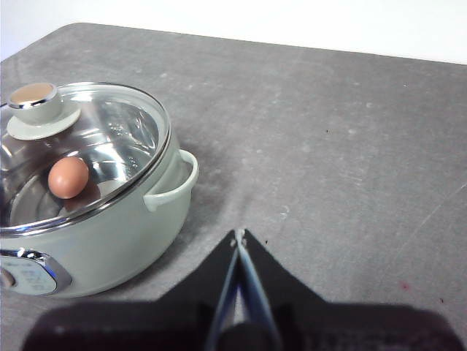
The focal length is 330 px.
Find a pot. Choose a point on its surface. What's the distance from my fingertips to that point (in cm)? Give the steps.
Where the fingertips would meet: pixel (239, 238), depth ≈ 13.4 cm
Pot: pixel (109, 226), depth ≈ 30.0 cm
Forward = object depth - fingertip depth = 30.0 - 13.4 = 16.6 cm
Right of the fingertips ≈ -11.8 cm
Down from the fingertips ≈ 2.1 cm
Distance = √(forward² + right² + down²) = √(16.6² + (-11.8)² + 2.1²) = 20.5 cm
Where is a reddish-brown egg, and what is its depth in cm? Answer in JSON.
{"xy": [69, 178], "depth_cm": 38.7}
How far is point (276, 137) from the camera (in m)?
0.54
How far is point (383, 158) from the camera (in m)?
0.49
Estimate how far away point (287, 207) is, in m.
0.44
